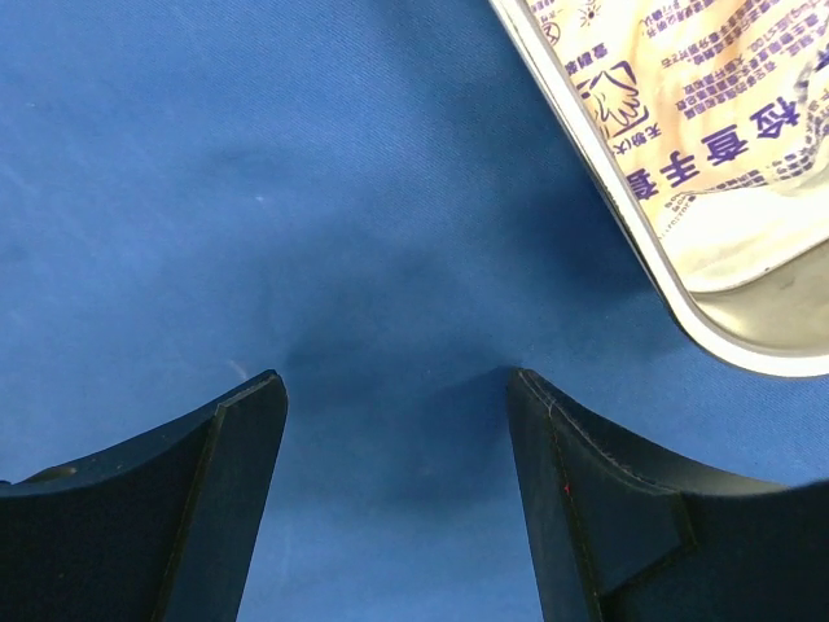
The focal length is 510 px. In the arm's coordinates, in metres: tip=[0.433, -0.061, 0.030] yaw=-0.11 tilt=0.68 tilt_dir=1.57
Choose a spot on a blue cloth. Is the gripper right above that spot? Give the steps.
Blue cloth: pixel (338, 195)
Going straight down, the gripper lands at: (397, 374)
Error right in the picture: about -0.016 m
Error up in the picture: about 0.054 m
Picture right, in the arm's axes = (cos(yaw), sin(yaw)) = (cos(-0.11), sin(-0.11)) = (0.994, -0.110)
Picture up, in the arm's axes = (-sin(yaw), cos(yaw)) = (0.110, 0.994)
Move = error right * picture right + error up * picture up = -0.016 * (0.994, -0.110) + 0.054 * (0.110, 0.994) = (-0.010, 0.055) m
Goal = tip + move = (0.433, -0.061) + (-0.010, 0.055) = (0.423, -0.006) m
Length of the move = sqrt((-0.010)^2 + 0.055^2) = 0.056 m
Lined up (within 0.02 m)? 0.056 >= 0.02, so no
